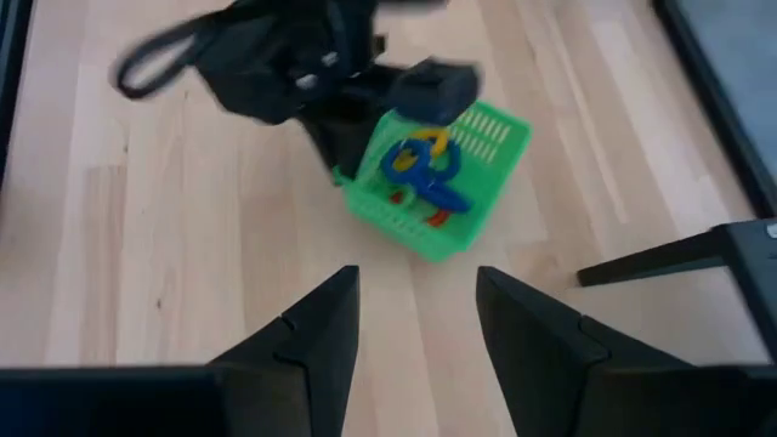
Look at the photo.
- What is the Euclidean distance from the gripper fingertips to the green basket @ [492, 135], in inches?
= 10.3
